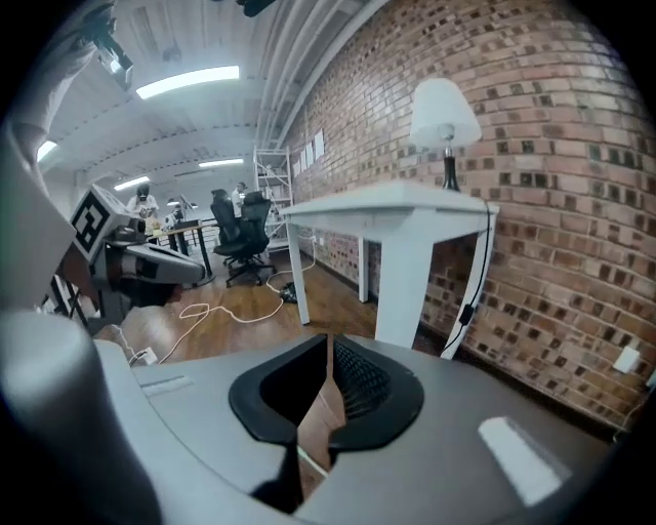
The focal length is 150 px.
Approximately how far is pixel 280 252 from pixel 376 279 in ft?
7.29

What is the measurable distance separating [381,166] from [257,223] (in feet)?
4.59

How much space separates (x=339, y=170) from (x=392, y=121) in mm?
637

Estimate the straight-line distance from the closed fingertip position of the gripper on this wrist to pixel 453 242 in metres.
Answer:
0.75

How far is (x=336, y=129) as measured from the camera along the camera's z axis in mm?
1152

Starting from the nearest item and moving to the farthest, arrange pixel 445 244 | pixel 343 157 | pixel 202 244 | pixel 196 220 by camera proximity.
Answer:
pixel 445 244 < pixel 343 157 < pixel 196 220 < pixel 202 244

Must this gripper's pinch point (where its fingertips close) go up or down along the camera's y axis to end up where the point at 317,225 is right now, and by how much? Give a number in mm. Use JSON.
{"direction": "up", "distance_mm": 147}

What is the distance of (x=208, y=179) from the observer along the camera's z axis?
4.14 m

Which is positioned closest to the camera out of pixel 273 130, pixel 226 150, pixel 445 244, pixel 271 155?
pixel 445 244

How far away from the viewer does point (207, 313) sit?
1116 mm

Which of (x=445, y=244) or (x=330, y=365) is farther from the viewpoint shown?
(x=330, y=365)

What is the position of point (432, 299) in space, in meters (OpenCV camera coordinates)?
(0.551, 0.226, 0.732)

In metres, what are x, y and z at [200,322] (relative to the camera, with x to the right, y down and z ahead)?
(-1.060, 0.526, 0.990)

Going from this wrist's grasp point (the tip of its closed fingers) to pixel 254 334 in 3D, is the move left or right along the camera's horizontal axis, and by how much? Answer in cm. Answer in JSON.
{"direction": "left", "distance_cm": 49.6}

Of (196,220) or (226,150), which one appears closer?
(196,220)

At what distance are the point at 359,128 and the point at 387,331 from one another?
1281mm

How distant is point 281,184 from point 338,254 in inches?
92.34

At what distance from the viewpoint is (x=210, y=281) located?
69.92 inches

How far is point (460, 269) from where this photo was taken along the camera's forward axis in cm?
57.1

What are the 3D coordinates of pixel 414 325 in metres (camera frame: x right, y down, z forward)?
(0.130, 0.103, 0.209)

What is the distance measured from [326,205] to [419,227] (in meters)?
0.17

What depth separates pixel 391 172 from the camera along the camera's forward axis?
812 millimetres

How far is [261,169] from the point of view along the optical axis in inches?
96.62

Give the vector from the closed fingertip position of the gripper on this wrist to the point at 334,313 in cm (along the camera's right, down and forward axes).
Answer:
(4.2, 36.1, 101.4)

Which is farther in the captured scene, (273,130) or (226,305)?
(273,130)

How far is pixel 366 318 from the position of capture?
3.394 feet

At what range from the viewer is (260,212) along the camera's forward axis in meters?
1.87
